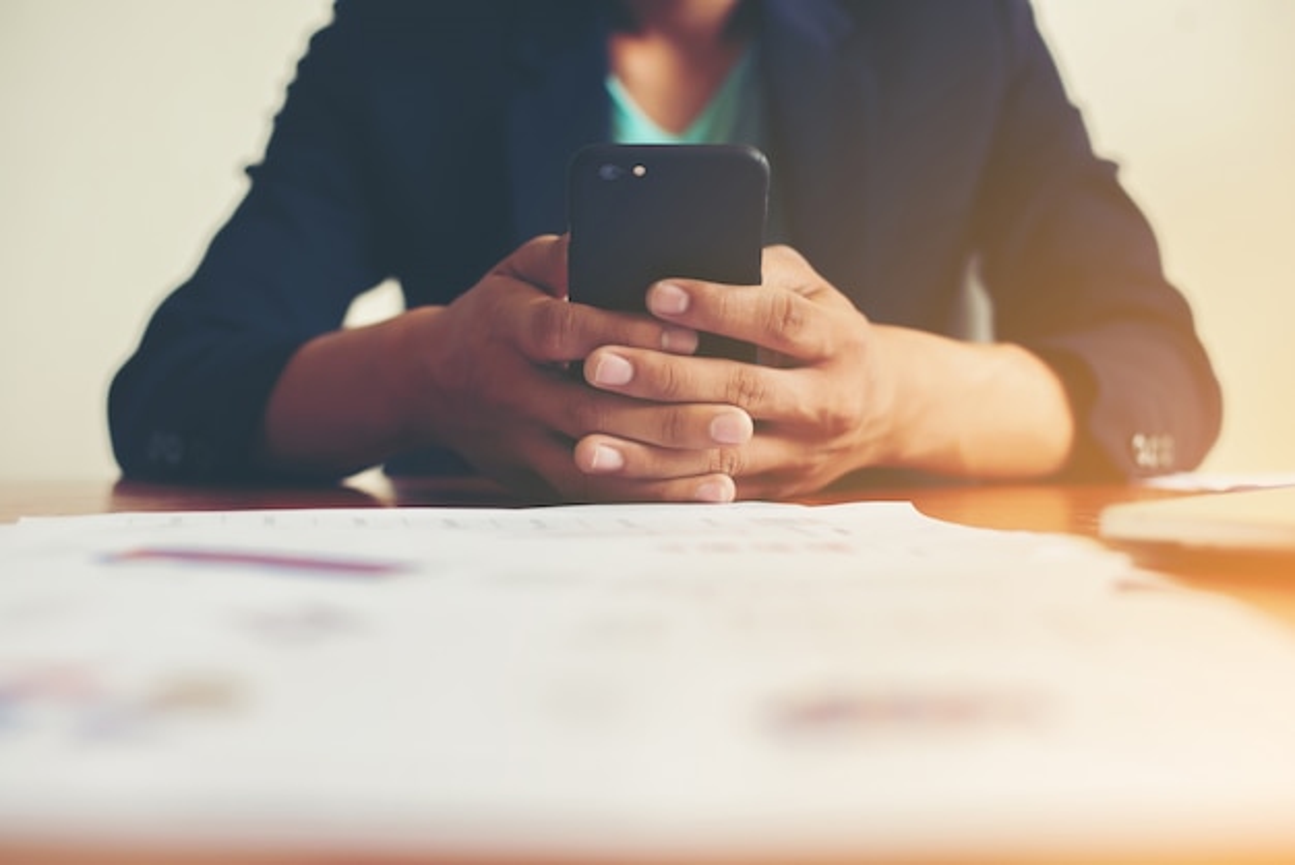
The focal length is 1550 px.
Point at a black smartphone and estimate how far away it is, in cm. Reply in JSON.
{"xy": [665, 222], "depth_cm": 54.0}
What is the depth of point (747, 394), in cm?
55.7
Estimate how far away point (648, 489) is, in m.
0.547
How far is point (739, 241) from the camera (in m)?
0.546
